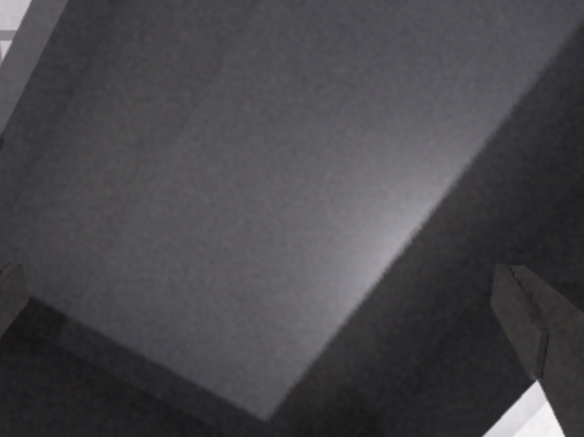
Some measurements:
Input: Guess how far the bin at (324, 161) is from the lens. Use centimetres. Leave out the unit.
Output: 19.2
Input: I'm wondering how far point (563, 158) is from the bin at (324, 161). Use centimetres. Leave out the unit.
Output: 7.5
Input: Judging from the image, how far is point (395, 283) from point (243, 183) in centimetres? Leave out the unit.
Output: 6.3
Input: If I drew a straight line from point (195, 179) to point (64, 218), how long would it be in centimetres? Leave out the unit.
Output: 4.7
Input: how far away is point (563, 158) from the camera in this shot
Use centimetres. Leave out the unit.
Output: 19.0
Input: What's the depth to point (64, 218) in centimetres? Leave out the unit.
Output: 20.2
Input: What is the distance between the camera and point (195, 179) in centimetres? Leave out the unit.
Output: 19.5
